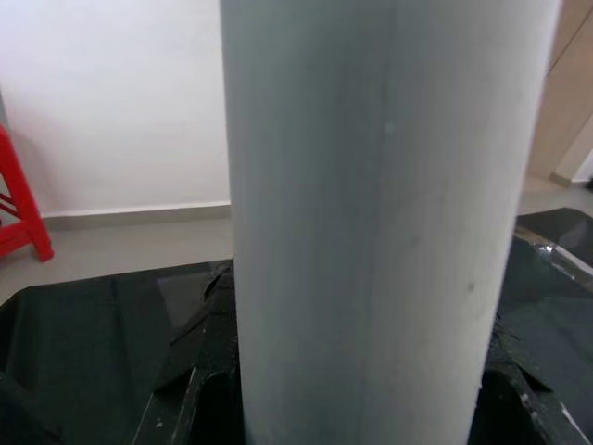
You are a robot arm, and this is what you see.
* **the surface at [488, 387] distance to camera:** 6.4 cm
* **farther object (the surface at [178, 376] | the surface at [115, 349]):** the surface at [115, 349]
* **the surface at [528, 370] vs the surface at [319, 46] farther:** the surface at [528, 370]
* **the surface at [54, 384] camera distance:** 25.0 cm
* **the surface at [306, 35] depth from viewpoint:** 4.4 cm
